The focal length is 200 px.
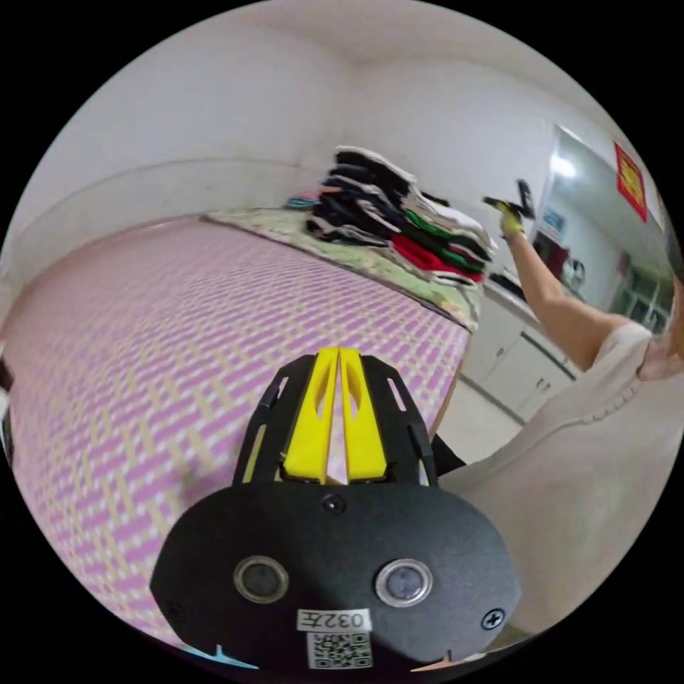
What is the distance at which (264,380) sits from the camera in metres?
0.28

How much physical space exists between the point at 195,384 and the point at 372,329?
1.220 ft

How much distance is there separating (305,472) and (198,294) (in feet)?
1.86

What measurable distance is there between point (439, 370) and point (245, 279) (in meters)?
0.59

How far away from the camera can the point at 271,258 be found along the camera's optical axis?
732 millimetres

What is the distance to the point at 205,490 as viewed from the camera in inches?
5.97

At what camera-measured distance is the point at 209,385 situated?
0.819 feet

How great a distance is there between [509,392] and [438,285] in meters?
1.59

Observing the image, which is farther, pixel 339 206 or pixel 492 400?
pixel 492 400

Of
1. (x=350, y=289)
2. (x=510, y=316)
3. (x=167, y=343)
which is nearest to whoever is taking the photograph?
(x=167, y=343)

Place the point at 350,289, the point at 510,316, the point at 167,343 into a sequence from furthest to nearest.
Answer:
the point at 510,316
the point at 350,289
the point at 167,343

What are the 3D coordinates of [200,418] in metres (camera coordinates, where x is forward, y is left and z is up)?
(0.209, 0.186, -0.089)

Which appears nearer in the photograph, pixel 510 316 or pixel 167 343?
pixel 167 343

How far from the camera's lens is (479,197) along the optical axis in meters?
1.32

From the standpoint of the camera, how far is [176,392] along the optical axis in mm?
224

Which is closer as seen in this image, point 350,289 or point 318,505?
point 318,505

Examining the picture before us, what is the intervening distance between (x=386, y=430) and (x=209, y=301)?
51.8 centimetres

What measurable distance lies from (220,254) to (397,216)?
0.93 m

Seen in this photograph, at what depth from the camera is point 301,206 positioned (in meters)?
1.82

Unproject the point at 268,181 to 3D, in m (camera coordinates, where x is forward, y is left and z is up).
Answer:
(1.627, 0.836, 1.824)

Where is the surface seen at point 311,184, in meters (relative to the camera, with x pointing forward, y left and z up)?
(1.994, 0.430, 2.073)

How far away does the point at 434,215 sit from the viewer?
1.941 ft

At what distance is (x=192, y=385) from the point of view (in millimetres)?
243
